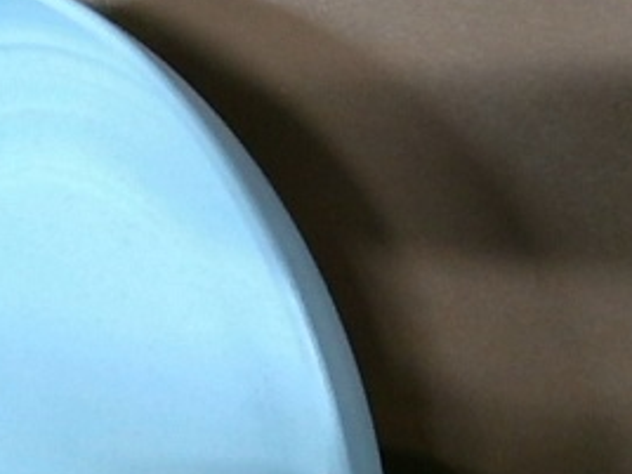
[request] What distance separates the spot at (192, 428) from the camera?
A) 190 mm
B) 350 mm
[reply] A
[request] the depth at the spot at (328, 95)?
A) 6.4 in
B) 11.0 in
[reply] A
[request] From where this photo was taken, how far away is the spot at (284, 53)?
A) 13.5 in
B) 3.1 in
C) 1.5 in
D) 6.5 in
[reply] D
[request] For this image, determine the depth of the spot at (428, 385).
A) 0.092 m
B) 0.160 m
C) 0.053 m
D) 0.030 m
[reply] B
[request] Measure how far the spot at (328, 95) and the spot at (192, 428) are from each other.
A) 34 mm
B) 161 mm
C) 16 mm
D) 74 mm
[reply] D
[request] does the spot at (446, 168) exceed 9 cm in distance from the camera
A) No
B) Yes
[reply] B
